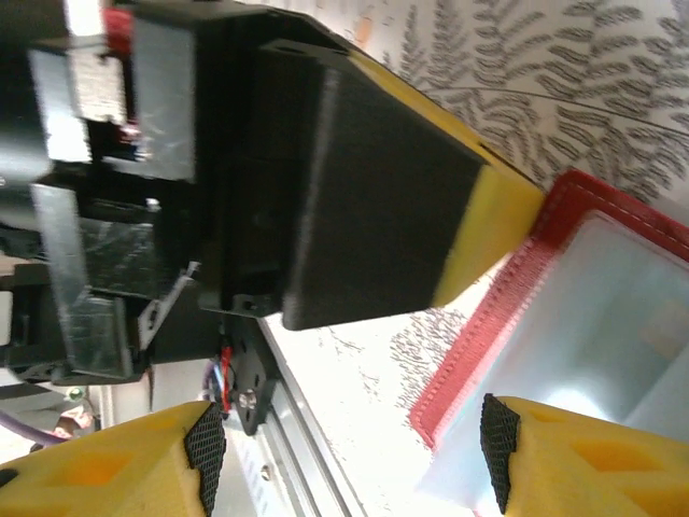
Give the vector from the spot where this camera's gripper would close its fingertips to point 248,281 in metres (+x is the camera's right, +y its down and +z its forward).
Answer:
(-0.025, -0.030, 0.008)

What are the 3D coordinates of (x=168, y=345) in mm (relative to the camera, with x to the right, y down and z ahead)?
(-136, 66, 317)

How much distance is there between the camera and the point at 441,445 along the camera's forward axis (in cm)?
15.5

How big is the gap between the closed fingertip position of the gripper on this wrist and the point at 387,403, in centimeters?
9.5

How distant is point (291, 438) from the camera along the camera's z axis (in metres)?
0.267

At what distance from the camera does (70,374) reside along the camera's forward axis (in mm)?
264

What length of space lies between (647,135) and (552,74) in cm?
3.3

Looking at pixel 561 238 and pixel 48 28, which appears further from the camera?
pixel 561 238

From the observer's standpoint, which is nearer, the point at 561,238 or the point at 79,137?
the point at 79,137

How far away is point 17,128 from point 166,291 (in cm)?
4.4

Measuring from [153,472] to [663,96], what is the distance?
0.128m

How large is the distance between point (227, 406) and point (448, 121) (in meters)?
0.312

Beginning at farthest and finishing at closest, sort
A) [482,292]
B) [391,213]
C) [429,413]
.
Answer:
[429,413]
[482,292]
[391,213]

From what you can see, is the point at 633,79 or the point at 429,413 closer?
the point at 633,79

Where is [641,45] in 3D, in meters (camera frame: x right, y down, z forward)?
(0.070, -0.051, 0.100)

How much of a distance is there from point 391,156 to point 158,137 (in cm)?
3.9

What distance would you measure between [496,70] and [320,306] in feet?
0.322

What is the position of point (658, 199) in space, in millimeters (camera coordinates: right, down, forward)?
(72, -14, 97)

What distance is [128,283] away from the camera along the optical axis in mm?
68

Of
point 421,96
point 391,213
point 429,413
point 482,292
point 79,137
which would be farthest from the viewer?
point 429,413

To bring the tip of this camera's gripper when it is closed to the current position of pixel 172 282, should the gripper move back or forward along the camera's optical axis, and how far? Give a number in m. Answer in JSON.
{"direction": "back", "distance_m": 0.019}

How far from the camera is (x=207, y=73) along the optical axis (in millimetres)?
61

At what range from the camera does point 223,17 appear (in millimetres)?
63

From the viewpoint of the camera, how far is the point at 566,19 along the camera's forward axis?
115mm

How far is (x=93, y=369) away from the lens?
7.9 centimetres

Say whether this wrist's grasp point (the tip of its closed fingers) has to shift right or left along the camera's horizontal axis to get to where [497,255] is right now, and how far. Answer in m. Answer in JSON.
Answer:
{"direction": "right", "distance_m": 0.036}

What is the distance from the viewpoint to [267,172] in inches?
3.33
